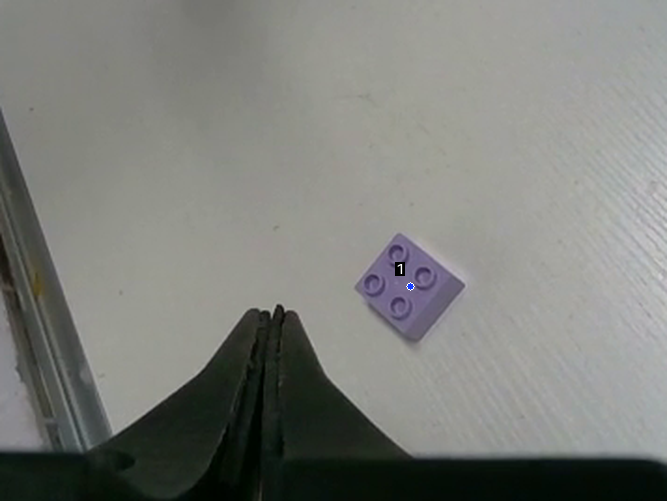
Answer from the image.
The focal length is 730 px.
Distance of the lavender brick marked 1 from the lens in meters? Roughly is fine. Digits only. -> 0.30
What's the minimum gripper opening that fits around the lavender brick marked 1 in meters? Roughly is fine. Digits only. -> 0.04
